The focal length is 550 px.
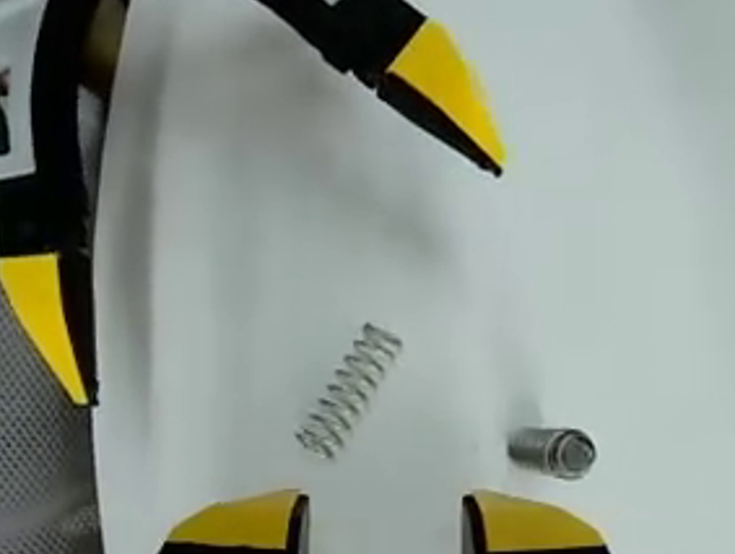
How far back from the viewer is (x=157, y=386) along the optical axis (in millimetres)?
207

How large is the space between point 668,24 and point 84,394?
0.33 m

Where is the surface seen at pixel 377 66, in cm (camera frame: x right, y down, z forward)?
(0.3, -5.8, 14.5)

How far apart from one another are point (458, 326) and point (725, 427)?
0.418 feet

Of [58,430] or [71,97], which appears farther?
[58,430]

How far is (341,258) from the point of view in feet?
0.72

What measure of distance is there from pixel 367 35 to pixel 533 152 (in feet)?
0.38

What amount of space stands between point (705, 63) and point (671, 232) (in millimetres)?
114

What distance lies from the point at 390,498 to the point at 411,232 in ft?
0.34

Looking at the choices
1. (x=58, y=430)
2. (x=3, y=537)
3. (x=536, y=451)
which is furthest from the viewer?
(x=58, y=430)

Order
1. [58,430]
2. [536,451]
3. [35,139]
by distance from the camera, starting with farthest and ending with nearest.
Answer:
[58,430] → [536,451] → [35,139]

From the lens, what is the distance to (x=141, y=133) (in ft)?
0.79

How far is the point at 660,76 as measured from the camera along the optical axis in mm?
244

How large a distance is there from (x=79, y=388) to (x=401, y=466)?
117 millimetres

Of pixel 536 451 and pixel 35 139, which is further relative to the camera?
pixel 536 451

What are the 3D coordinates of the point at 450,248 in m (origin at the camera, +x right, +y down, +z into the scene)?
(0.033, -0.011, 0.220)

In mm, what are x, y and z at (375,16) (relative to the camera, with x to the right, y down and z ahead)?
(2, -73, 143)

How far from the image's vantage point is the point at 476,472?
19.4cm

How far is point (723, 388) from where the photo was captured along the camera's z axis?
0.649 feet

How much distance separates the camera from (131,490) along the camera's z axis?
195mm

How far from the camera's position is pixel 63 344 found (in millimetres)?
136

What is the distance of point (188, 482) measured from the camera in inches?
7.72

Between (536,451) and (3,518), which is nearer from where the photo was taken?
(536,451)
